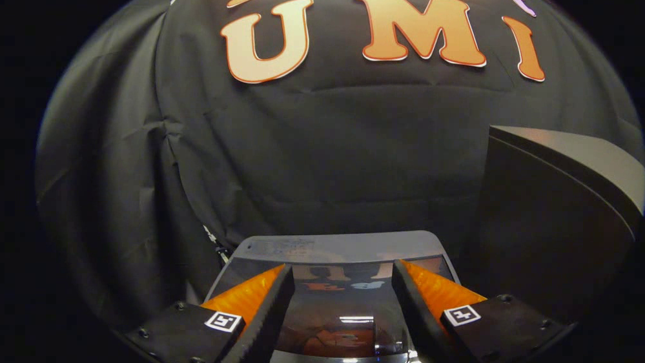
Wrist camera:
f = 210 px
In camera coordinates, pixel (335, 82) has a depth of 48.5 centimetres.
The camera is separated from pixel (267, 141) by 61.0 centimetres.
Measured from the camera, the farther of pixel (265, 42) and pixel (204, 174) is pixel (204, 174).
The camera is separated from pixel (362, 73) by 46.0 centimetres.
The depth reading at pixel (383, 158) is 55.1 centimetres.
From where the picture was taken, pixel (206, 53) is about 51.5 centimetres away.
